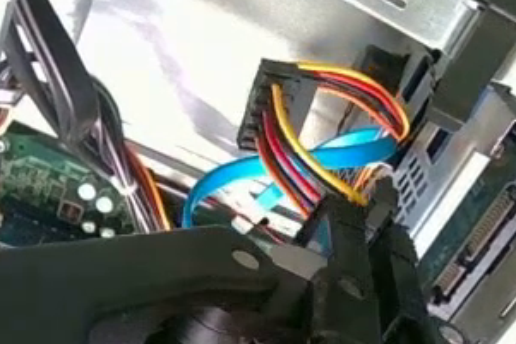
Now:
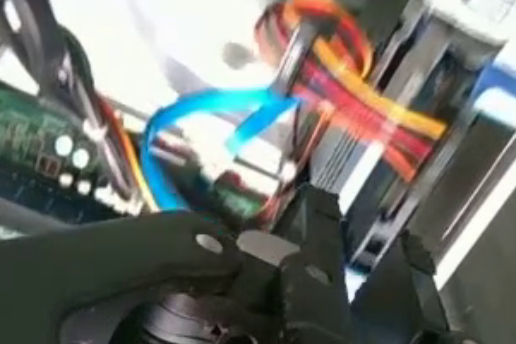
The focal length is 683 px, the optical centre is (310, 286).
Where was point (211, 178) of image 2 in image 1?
[250, 229]
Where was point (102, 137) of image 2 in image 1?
[130, 194]
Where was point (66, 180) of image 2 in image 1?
[88, 227]
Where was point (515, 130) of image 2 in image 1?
out of view
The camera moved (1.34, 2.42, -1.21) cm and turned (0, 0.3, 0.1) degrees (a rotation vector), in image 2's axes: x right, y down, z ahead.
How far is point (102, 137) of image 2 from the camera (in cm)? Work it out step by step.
Match in image 1: (130, 194)
Lens distortion: small
With the camera's turn undone = (130, 194) rotated by (0, -0.3, -0.1) degrees = (126, 194)
Disparity in y = 194 - 137 = 57 px
Pixels from centre = 194 - 286 = -92 px
Depth = (focal length * move down - pixels from centre * move ahead) / disparity = (683 * 2.42 - (-92) * (-1.21)) / 57 = (1652.86 - 111.32) / 57 = 1541.54 / 57 = 27.0 cm
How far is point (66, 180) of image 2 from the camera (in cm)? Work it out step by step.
Match in image 1: (88, 227)
Lens distortion: small
With the camera's turn undone = (88, 227) rotated by (0, -0.3, -0.1) degrees = (84, 227)
Disparity in y = 227 - 180 = 47 px
Pixels from centre = 227 - 286 = -59 px
Depth = (focal length * move down - pixels from centre * move ahead) / disparity = (683 * 2.42 - (-59) * (-1.21)) / 47 = (1652.86 - 71.39) / 47 = 1581.47 / 47 = 33.6 cm
